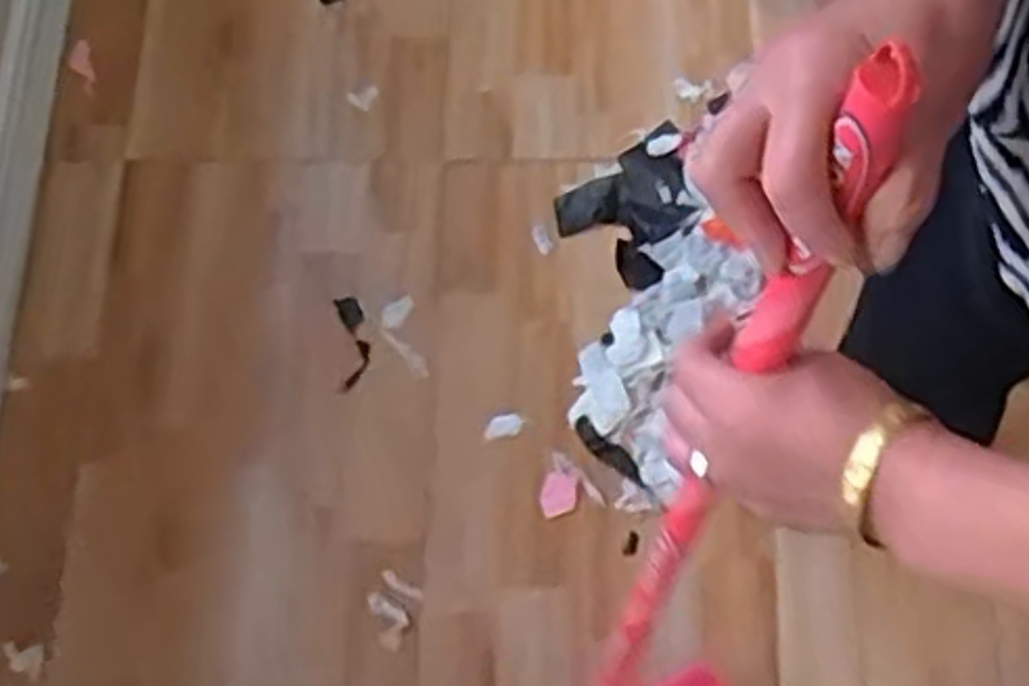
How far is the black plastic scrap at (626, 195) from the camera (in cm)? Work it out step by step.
Edge pixels: (555, 234), (686, 138)
True size ≈ 18.8 cm
Size in pixels = √((686 - 555)² + (234 - 138)²) = 162 px
Focal length ≈ 1180 px
Depth = focal length · true size / size in pixels = 1180 · 18.8 / 162 = 136.9 cm
